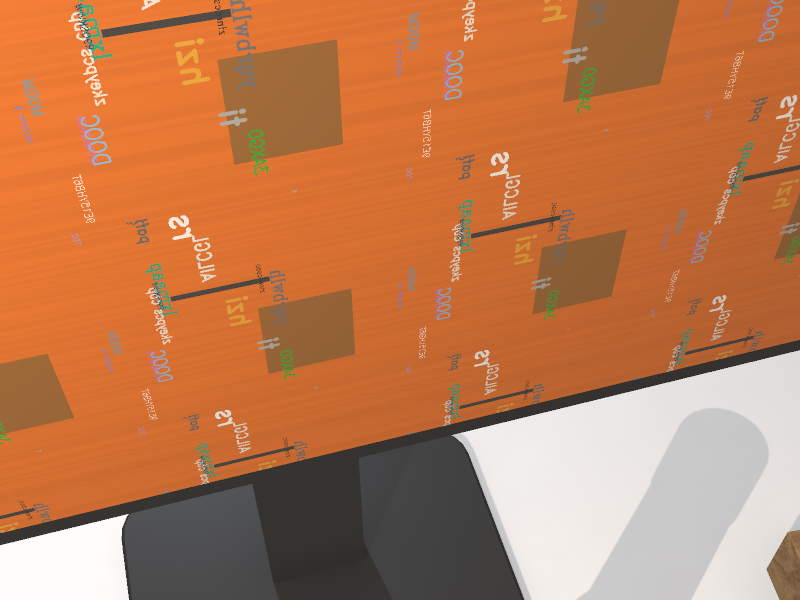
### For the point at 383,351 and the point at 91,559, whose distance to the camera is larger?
the point at 91,559

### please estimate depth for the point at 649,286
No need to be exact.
48 cm

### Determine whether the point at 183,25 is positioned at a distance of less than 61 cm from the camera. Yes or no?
yes

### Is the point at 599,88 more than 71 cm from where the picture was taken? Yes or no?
no

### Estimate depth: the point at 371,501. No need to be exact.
65 cm

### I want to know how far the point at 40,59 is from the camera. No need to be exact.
31 cm

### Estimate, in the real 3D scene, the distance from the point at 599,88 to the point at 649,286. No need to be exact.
13 cm

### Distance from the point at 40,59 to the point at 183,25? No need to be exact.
4 cm

